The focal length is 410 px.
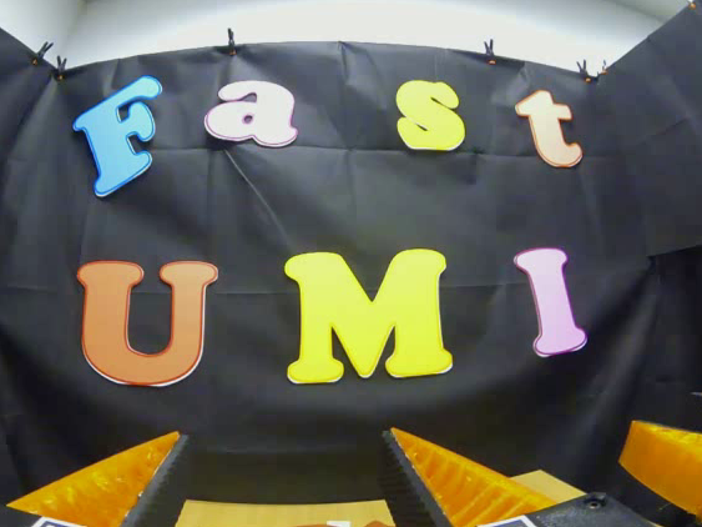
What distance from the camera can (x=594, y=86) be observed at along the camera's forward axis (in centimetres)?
98.8

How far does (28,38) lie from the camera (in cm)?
113.4

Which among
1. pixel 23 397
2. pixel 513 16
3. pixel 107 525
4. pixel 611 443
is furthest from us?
pixel 513 16

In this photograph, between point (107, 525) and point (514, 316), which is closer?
point (107, 525)

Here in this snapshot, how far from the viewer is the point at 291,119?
3.027 ft

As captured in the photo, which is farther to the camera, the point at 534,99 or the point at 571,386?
the point at 534,99

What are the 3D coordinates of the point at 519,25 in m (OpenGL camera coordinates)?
(0.746, 1.108, -1.278)

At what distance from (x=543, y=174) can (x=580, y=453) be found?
81.9 centimetres

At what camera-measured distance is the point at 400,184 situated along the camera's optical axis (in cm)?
89.6

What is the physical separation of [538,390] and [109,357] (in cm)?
96.2

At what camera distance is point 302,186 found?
862mm

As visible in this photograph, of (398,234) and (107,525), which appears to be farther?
(398,234)

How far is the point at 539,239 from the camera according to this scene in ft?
2.92

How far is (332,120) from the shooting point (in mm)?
939

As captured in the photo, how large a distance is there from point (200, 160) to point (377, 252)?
0.47 m

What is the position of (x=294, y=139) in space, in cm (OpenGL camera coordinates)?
(-12.7, 33.8, -90.5)

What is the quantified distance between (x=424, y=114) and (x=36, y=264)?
41.80 inches

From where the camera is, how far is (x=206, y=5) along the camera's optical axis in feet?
4.82

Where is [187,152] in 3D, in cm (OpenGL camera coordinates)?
(-37.9, 30.2, -85.6)

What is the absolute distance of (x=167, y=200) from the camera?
0.82 metres

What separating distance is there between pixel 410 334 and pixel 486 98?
0.75 meters

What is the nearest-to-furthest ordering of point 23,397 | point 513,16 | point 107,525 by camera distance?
point 107,525 → point 23,397 → point 513,16

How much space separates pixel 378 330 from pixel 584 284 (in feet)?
1.78
